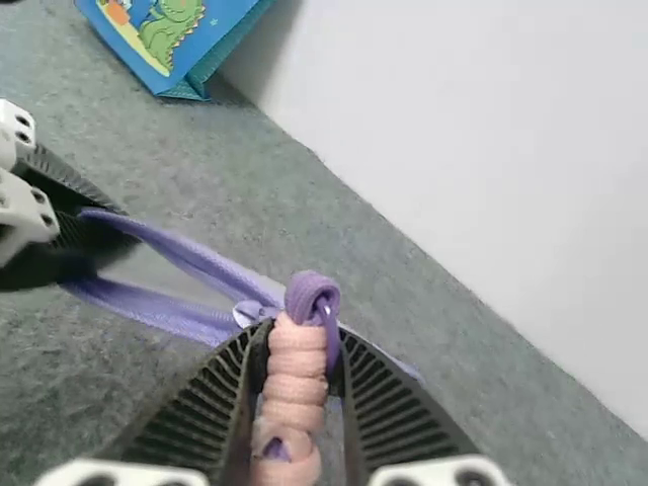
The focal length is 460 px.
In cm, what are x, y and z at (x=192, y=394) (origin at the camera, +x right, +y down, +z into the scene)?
(-2.8, 3.0, 9.0)

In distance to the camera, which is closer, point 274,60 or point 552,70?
point 552,70

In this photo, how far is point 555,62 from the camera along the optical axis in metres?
0.428

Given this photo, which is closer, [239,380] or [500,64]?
[239,380]

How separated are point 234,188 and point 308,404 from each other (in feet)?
1.276

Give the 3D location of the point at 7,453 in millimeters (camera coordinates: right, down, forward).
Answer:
(-162, 104, 224)

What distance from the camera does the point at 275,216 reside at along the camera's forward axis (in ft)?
1.527

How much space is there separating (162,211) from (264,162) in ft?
0.536

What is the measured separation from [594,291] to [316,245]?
28.4 cm

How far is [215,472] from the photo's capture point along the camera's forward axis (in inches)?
2.87

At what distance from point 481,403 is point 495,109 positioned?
0.939 feet

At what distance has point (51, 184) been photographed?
0.176 m

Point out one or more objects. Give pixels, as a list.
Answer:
- pink cord zip-pull (296, 390)

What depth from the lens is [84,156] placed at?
0.402m

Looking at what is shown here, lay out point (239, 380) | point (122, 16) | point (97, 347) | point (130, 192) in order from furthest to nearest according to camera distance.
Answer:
point (122, 16), point (130, 192), point (97, 347), point (239, 380)

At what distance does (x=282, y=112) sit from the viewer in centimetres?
60.9

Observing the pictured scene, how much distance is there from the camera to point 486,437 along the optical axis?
372mm

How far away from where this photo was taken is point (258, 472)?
0.100m
